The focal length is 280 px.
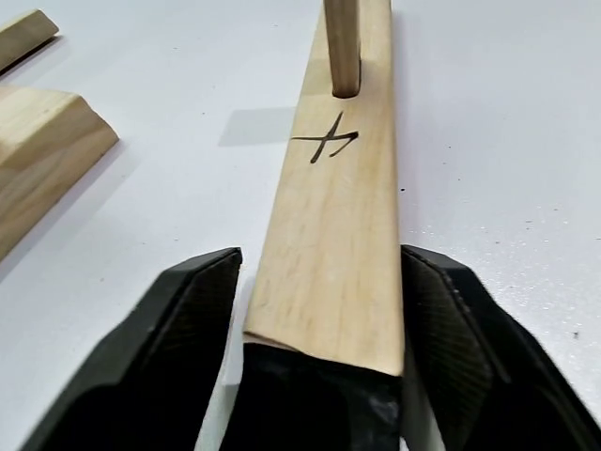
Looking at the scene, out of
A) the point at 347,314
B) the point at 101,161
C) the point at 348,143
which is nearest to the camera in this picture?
the point at 347,314

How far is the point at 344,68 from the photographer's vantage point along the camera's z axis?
0.101 metres

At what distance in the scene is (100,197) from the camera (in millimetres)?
134

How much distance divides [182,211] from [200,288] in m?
0.061

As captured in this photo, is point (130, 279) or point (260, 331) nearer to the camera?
point (260, 331)

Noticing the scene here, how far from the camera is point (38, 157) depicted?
0.120m

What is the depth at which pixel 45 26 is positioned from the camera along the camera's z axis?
0.232m

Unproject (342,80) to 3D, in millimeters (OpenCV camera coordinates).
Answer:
(12, -58, 104)

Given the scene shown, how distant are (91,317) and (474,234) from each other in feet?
0.454

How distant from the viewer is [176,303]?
0.208 ft

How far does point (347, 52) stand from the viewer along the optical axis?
97 millimetres

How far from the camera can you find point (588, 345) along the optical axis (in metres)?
0.077

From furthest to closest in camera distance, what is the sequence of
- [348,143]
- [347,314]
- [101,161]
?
[101,161]
[348,143]
[347,314]

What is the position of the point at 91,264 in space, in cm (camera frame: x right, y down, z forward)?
(-8.8, 1.0, 11.4)

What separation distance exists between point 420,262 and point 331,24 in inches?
3.10

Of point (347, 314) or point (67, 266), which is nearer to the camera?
point (347, 314)

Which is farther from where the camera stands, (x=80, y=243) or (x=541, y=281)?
(x=80, y=243)

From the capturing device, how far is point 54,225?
128 mm

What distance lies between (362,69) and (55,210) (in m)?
0.152

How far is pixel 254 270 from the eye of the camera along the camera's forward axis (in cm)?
10.6

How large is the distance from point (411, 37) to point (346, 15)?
0.319 feet

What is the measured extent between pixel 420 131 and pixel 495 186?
0.129ft

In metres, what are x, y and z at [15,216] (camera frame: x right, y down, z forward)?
(-0.121, -0.009, 0.116)
